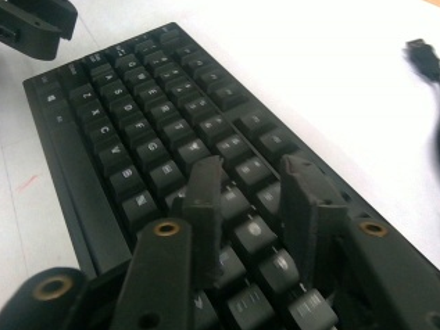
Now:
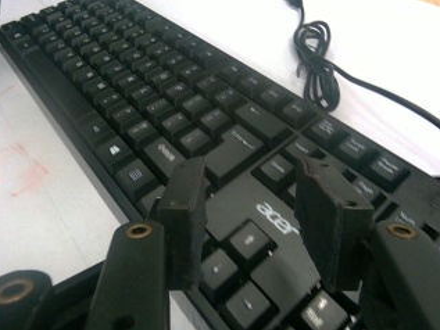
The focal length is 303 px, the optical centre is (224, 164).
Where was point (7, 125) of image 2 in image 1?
[20, 254]
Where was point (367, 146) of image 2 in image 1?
out of view
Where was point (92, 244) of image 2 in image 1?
out of view
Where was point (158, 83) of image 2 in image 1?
[247, 246]
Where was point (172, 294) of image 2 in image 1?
out of view
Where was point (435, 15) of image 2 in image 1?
out of view
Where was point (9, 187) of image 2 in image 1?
out of view
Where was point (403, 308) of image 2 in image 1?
on the gripper
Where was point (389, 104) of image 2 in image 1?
out of view
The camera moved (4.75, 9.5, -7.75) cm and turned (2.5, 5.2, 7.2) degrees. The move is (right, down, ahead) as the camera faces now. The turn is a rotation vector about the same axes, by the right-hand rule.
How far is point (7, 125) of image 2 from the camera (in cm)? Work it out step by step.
Match in image 1: (20, 254)
Lens distortion: small
With the camera's turn undone = (20, 254) rotated by (-2.5, -5.2, -7.2) degrees = (-11, 304)
Parallax in y = 304 - 125 = 179 px
Pixels from centre = 304 - 164 = 140 px
Depth = (focal length · move down - pixels from centre · move ahead) / parallax = (303 · 9.5 - 140 · (-7.75)) / 179 = (2878.5 - (-1085)) / 179 = 3963.5 / 179 = 22.1 cm
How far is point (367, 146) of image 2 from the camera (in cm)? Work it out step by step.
Match in image 1: out of view, so can't triangulate
Estimated depth ≈ 16.1 cm
